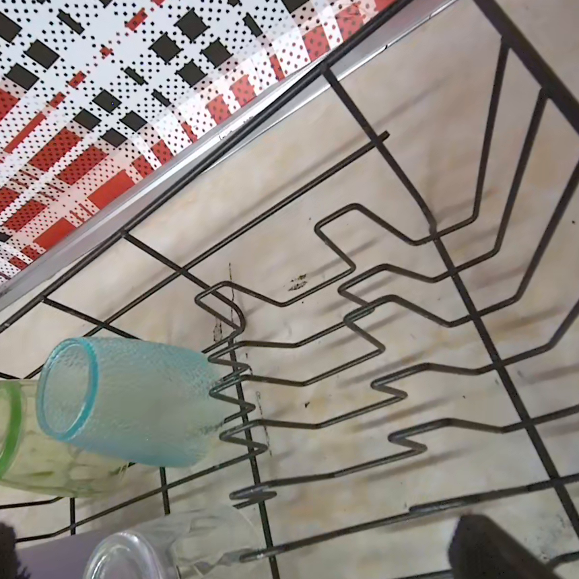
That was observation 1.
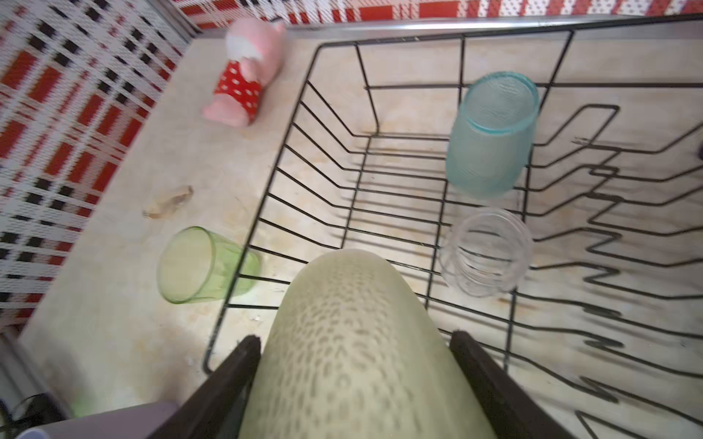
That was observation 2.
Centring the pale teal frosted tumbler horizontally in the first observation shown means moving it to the right.
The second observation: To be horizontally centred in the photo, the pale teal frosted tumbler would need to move left.
